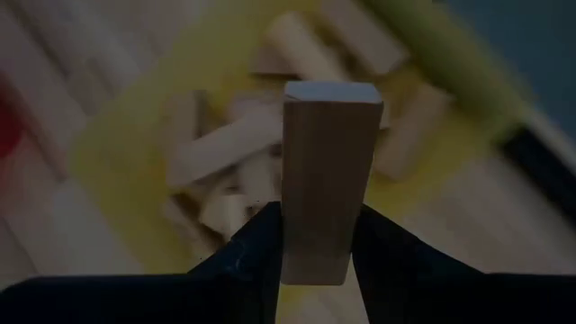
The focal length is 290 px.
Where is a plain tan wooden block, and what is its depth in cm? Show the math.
Pixel: (328, 171)
Opposite edges: (282, 182), (367, 184)
Size in pixels = sqrt((367 - 282)^2 + (184 - 182)^2) = 85 px
True size ≈ 2.4 cm
Depth = focal length * true size / size in pixels = 290 * 2.4 / 85 = 8.2 cm
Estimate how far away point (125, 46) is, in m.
0.27
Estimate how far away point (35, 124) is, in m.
0.28
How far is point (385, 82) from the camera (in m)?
0.23
